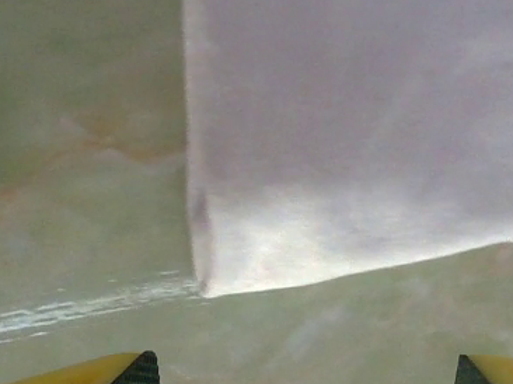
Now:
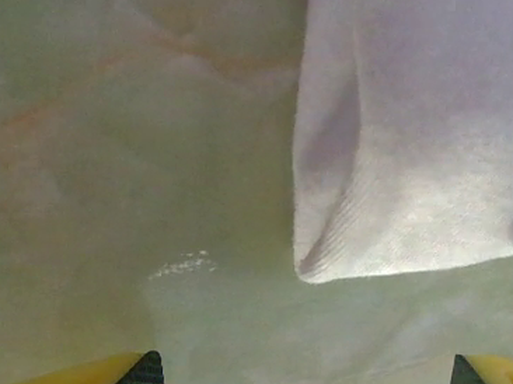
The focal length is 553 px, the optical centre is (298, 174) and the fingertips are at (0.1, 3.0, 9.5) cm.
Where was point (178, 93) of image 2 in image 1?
[106, 173]
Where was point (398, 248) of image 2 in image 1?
[262, 271]
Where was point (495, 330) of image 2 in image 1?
[369, 333]
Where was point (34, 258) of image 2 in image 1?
[16, 285]
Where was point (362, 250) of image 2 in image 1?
[234, 273]
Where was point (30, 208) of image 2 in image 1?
[11, 251]
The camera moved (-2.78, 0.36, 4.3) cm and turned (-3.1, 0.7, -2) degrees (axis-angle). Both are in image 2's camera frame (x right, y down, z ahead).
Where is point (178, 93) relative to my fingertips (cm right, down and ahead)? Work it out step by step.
In image 1: (106, 173)
Lens distortion: small
Without the rotation = (106, 173) rotated by (3.1, -0.7, 2) degrees = (99, 136)
Disparity in x = 99 - 178 = -79 px
Pixels from centre = 99 - 298 = -199 px
Depth = (focal length * move right - pixels from centre * move ahead) / disparity = (553 * (-2.78) - (-199) * 4.3) / (-79) = (-1537.34 - (-855.7)) / (-79) = -681.64 / (-79) = 8.6 cm
Right of the camera = (x - centre x) * depth / focal length = (178 - 298) * 8.6 / 553 = -1.9 cm
Down from the camera = (y - centre y) * depth / focal length = (93 - 174) * 8.6 / 553 = -1.3 cm
Offset = (right, down, depth) - fingertips = (-1.9, -1.3, 8.6) - (0.1, 3.0, 9.5) = (-2.0, -4.3, -0.9) cm
Between the fingers? no
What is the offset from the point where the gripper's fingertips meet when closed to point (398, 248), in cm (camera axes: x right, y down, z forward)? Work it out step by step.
In image 1: (262, 271)
Lens distortion: small
Without the rotation = (262, 271) rotated by (3.1, -0.7, 2) degrees = (253, 239)
Disparity in x = 253 - 398 = -145 px
Pixels from centre = 253 - 298 = -45 px
Depth = (focal length * move right - pixels from centre * move ahead) / disparity = (553 * (-2.78) - (-45) * 4.3) / (-145) = (-1537.34 - (-193.5)) / (-145) = -1343.84 / (-145) = 9.3 cm
Right of the camera = (x - centre x) * depth / focal length = (398 - 298) * 9.3 / 553 = 1.7 cm
Down from the camera = (y - centre y) * depth / focal length = (248 - 174) * 9.3 / 553 = 1.2 cm
Offset = (right, down, depth) - fingertips = (1.7, 1.2, 9.3) - (0.1, 3.0, 9.5) = (1.6, -1.8, -0.2) cm
Between the fingers? maybe
